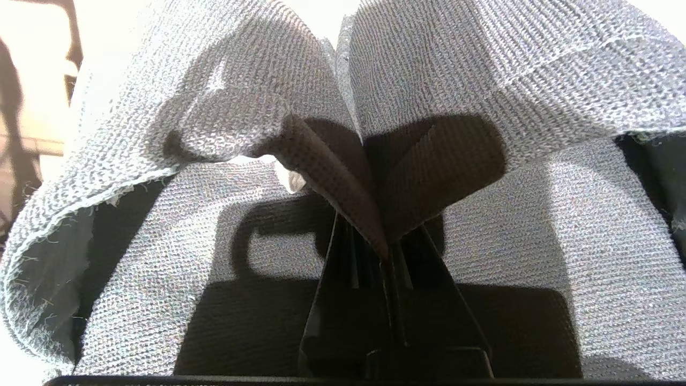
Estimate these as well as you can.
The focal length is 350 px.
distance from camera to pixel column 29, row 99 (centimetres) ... 43
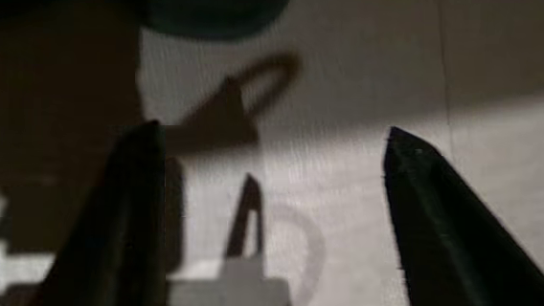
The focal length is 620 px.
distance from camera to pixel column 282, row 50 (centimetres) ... 26
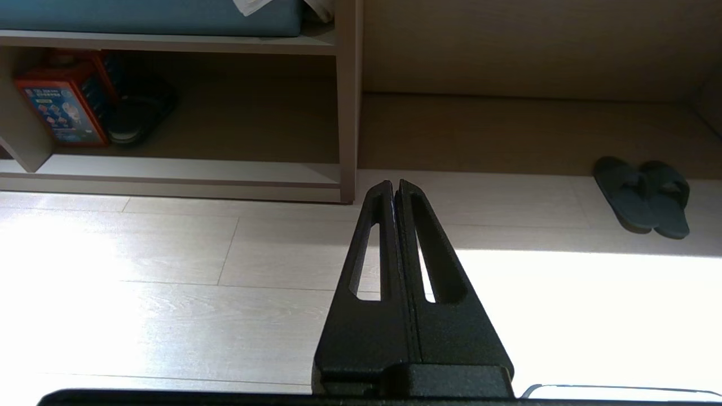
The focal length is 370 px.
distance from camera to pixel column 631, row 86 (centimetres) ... 122
